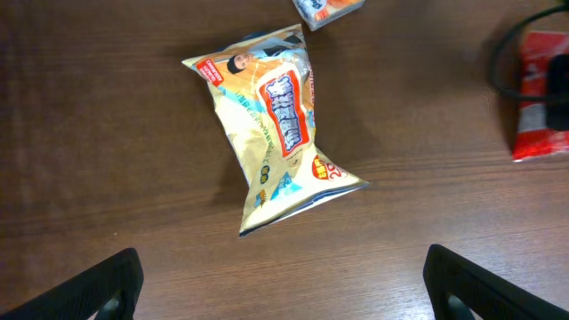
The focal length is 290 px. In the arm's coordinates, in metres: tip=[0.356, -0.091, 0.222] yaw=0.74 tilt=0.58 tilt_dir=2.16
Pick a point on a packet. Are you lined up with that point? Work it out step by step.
Packet: pixel (542, 140)
Spot straight below the gripper: (266, 220)
Gap right in the image ≈ 0.332 m
Gap up in the image ≈ 0.087 m
Image right, in the arm's axes = (cos(yaw), sin(yaw)) = (cos(0.74), sin(0.74)) = (0.738, 0.674)
Image up, in the arm's axes = (-sin(yaw), cos(yaw)) = (-0.674, 0.738)
Move = gap right · image right + gap up · image up = 0.332 · (0.738, 0.674) + 0.087 · (-0.674, 0.738) = (0.186, 0.288) m
New position = tip + move = (0.356, -0.091) + (0.186, 0.288) = (0.542, 0.197) m
Distance to move = √(0.186² + 0.288²) = 0.343 m
Lined up (within 0.02 m)? 0.343 ≥ 0.02, so no
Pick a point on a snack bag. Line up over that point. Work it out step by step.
Snack bag: pixel (258, 74)
Spot straight below the gripper: (266, 220)
Gap right in the image ≈ -0.010 m
Gap up in the image ≈ 0.138 m
Image right, in the arm's axes = (cos(yaw), sin(yaw)) = (cos(0.74), sin(0.74)) = (0.738, 0.674)
Image up, in the arm's axes = (-sin(yaw), cos(yaw)) = (-0.674, 0.738)
Move = gap right · image right + gap up · image up = -0.010 · (0.738, 0.674) + 0.138 · (-0.674, 0.738) = (-0.100, 0.095) m
New position = tip + move = (0.356, -0.091) + (-0.100, 0.095) = (0.256, 0.004) m
Distance to move = √((-0.100)² + 0.095²) = 0.138 m
Lined up already (within 0.02 m)? 0.138 ≥ 0.02, so no
